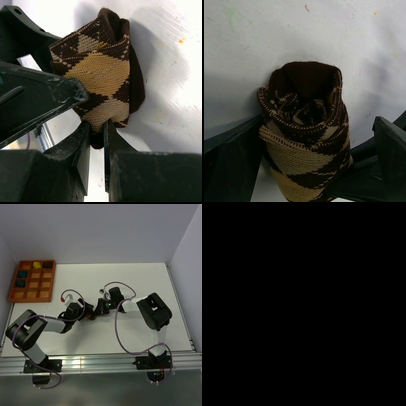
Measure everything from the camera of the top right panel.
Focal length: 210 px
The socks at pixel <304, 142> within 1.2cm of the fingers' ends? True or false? false
